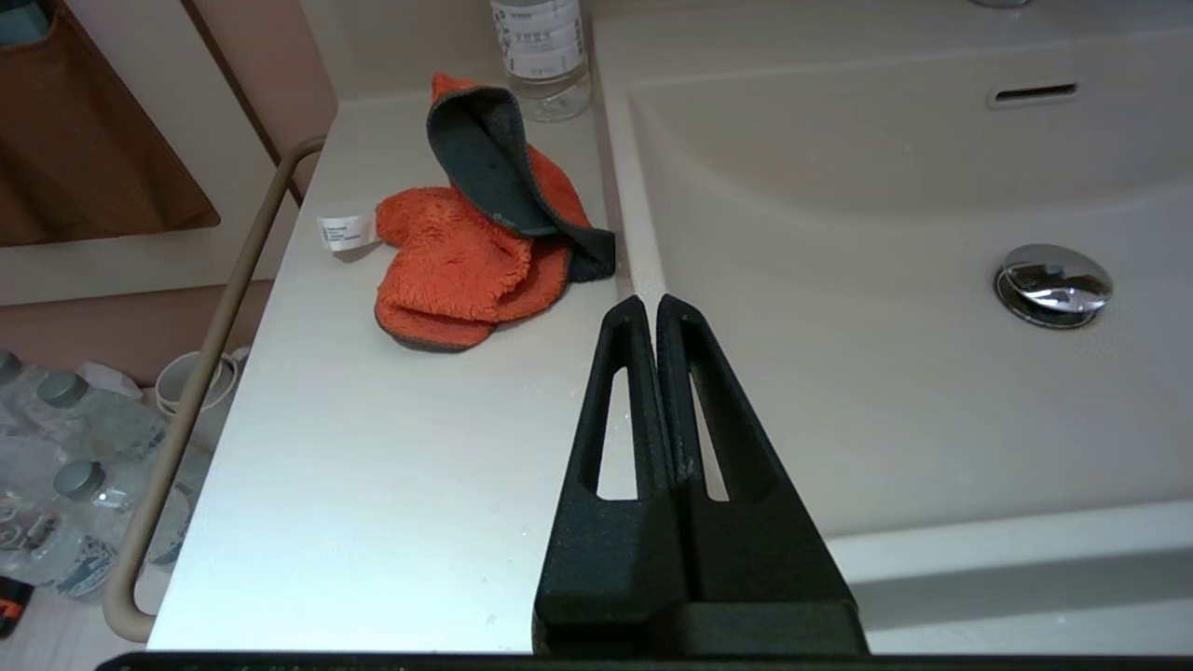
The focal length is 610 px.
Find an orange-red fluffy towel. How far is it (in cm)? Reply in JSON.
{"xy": [478, 276], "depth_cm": 33.1}
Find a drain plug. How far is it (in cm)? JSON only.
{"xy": [1054, 287], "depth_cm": 40.0}
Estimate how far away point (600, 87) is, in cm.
40.8
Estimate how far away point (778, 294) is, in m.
0.401
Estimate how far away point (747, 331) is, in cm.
37.6
